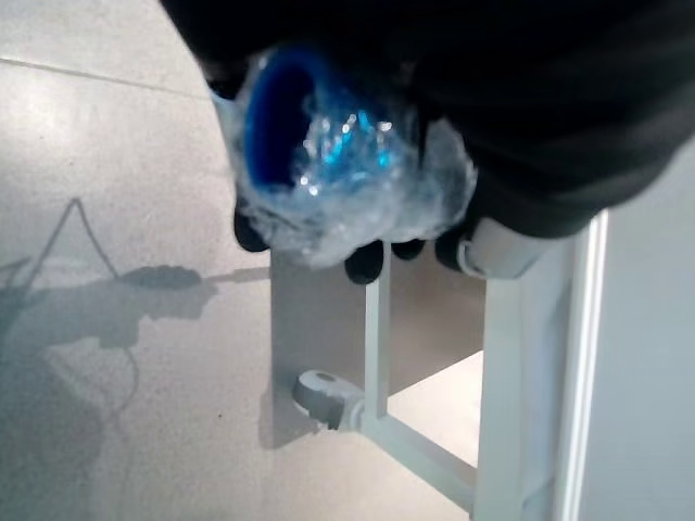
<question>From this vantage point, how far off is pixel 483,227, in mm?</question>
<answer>95</answer>
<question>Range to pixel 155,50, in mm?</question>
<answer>516</answer>
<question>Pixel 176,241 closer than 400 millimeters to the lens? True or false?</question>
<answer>False</answer>
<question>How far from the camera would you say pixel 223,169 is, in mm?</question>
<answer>587</answer>
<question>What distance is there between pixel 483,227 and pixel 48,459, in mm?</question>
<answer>640</answer>
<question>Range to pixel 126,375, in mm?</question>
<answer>513</answer>
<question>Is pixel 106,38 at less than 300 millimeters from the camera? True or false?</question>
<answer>False</answer>
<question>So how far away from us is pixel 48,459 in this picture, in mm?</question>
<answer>463</answer>
